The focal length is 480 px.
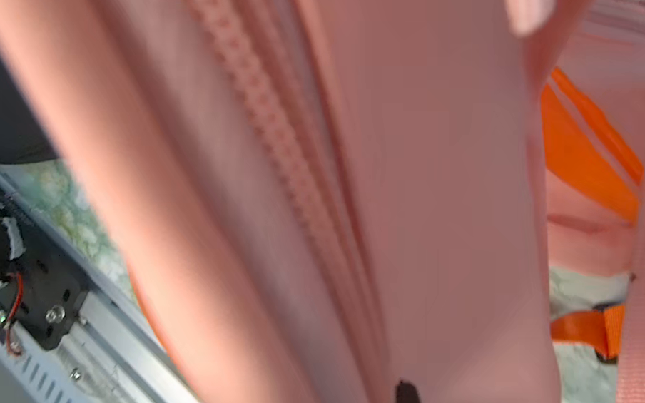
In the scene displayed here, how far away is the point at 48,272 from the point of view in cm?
43.4

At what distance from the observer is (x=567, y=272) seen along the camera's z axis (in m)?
0.261

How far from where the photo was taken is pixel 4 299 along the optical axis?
1.498ft

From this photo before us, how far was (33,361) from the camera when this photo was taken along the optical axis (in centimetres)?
45.4

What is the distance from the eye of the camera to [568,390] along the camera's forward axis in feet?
0.941

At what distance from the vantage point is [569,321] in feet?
0.875

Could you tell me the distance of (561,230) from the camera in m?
0.246

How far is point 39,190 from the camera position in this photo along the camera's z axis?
44.6cm

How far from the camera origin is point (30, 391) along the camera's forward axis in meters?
0.455
